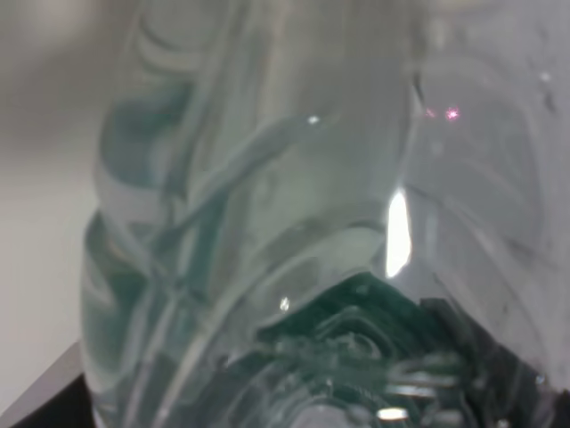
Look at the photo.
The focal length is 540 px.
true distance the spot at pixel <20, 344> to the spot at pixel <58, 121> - 9 centimeters
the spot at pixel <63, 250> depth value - 22 centimeters
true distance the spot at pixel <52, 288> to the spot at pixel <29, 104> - 8 centimeters
